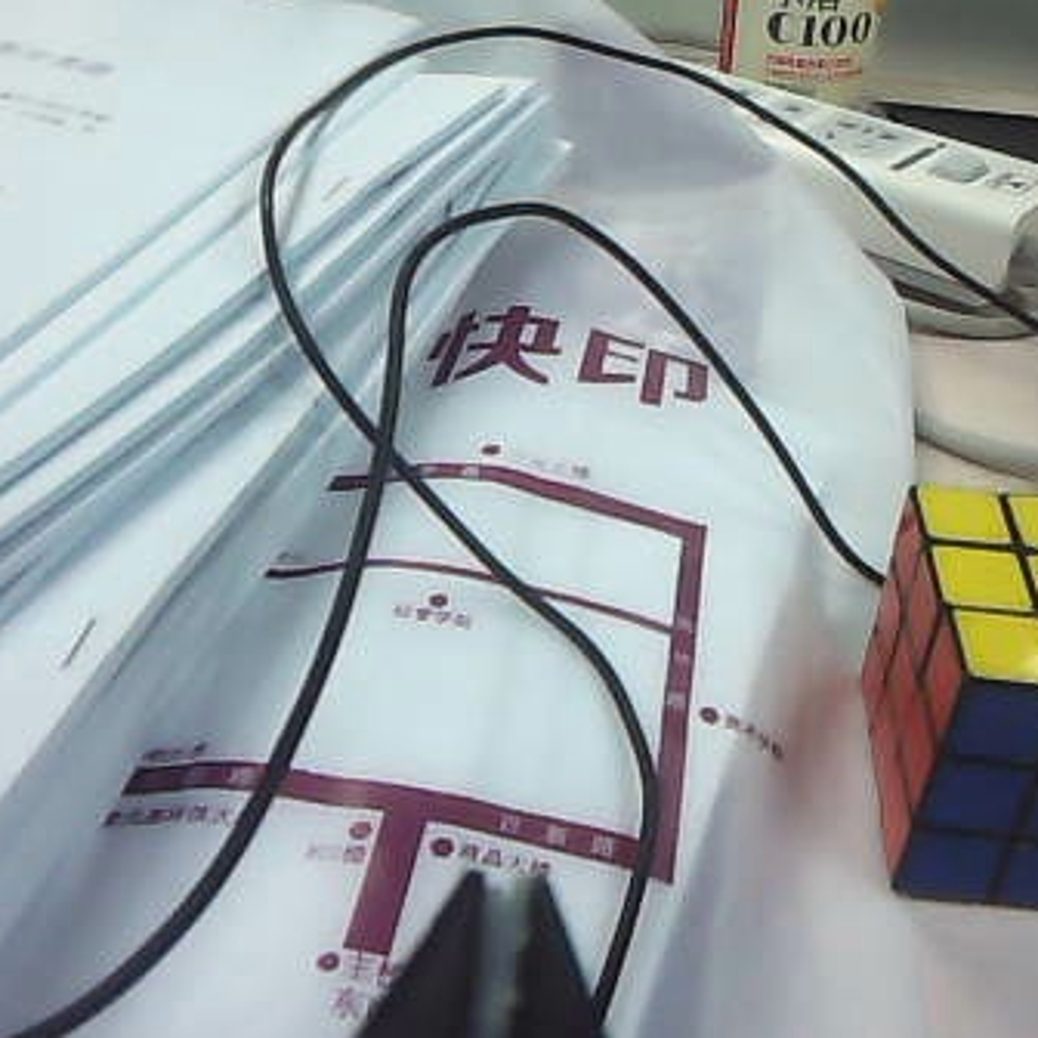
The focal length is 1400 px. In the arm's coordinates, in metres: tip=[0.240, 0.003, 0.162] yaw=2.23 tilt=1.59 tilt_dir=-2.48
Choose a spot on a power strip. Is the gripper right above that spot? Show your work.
Power strip: pixel (925, 183)
Where the gripper would land: below the image
Offset right in the image: about 0.102 m
Offset up in the image: about 0.361 m
Image right, in the arm's axes = (cos(yaw), sin(yaw)) = (cos(2.23), sin(2.23)) = (-0.612, 0.790)
Image up, in the arm's axes = (-sin(yaw), cos(yaw)) = (-0.790, -0.612)
Move = offset right * image right + offset up * image up = 0.102 * (-0.612, 0.790) + 0.361 * (-0.790, -0.612) = (-0.348, -0.140) m
Target = tip + move = (0.240, 0.003) + (-0.348, -0.140) = (-0.108, -0.137) m
Distance to move = sqrt((-0.348)^2 + (-0.140)^2) = 0.375 m
Lined up (within 0.02 m)? 0.375 >= 0.02, so no
